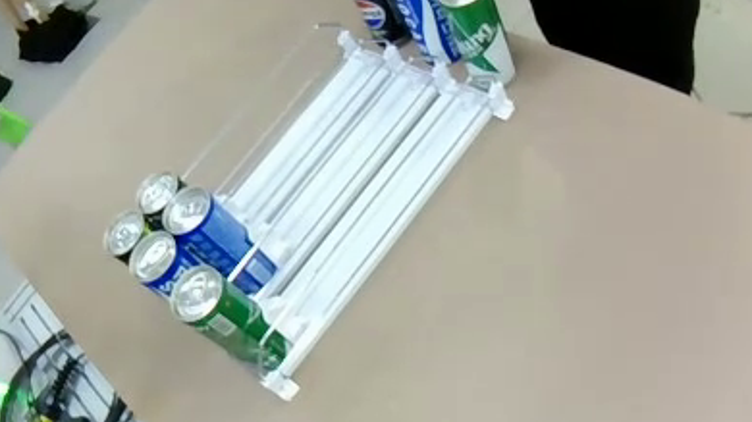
- Can I get the width of the green can near x=209, y=303? Reply in plain English.
- Measured across, the green can near x=209, y=303 comes to 48 millimeters.
